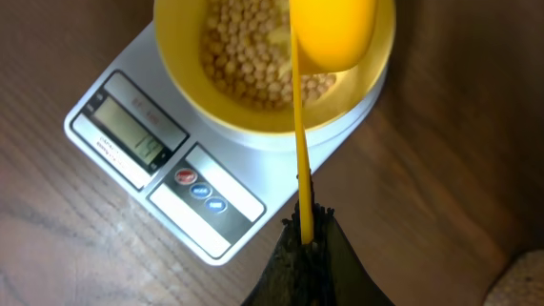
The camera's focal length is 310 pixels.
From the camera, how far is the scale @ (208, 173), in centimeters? Somewhere near 21.2 cm.
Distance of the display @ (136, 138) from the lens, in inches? Maybe 8.3 in.
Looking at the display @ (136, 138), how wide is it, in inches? Around 0.7 in across.
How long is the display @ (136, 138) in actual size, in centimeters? About 5.1 cm, I think.
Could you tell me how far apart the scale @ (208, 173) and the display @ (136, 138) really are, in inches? I get 2.1 in.
